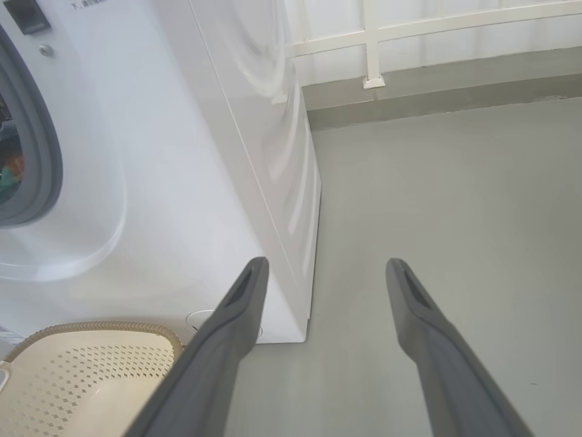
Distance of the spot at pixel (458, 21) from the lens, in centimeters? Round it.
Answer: 79
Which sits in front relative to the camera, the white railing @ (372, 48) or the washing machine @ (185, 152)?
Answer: washing machine
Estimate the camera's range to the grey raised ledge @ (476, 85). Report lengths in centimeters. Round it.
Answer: 81
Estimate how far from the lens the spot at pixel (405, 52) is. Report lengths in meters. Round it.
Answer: 0.94
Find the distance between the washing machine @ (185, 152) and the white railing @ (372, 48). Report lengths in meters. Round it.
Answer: 0.84
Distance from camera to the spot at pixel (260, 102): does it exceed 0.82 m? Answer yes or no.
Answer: no
